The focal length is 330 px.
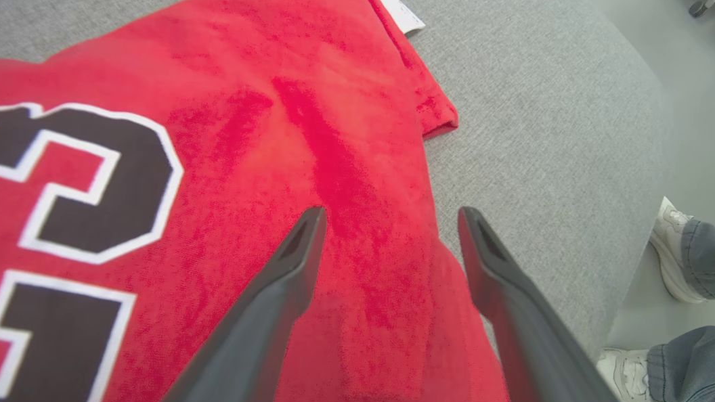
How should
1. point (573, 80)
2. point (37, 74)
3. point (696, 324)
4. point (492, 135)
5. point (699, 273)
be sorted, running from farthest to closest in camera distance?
1. point (696, 324)
2. point (699, 273)
3. point (573, 80)
4. point (492, 135)
5. point (37, 74)

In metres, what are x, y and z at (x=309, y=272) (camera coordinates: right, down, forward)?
(-0.012, 0.018, 0.086)

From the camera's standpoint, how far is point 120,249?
3.60 inches

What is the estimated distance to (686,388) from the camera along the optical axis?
41.0 cm

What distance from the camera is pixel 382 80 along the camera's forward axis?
0.145 meters

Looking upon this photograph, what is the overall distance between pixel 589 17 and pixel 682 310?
776 millimetres

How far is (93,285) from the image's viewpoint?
0.283 ft

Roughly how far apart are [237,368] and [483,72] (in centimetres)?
21.4

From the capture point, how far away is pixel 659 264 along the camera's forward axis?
707 mm

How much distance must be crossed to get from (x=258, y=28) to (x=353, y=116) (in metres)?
0.055

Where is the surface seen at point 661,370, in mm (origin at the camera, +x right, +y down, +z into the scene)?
(454, 255, 449)

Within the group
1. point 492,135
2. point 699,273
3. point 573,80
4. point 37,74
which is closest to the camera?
point 37,74

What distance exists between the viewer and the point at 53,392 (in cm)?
7.7

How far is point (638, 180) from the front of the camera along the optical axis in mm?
244

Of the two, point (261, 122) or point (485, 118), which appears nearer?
point (261, 122)

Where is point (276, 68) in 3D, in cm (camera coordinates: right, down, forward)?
(-3.2, -5.3, 13.6)

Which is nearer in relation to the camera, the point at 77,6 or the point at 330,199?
the point at 330,199

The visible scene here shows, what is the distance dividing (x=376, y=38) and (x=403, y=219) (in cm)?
8.7

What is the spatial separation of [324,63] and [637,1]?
1.753m

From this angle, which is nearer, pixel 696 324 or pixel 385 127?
pixel 385 127

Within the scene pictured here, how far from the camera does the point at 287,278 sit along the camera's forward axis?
0.078m

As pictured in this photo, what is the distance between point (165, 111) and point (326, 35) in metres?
0.074

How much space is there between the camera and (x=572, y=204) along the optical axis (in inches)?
7.97
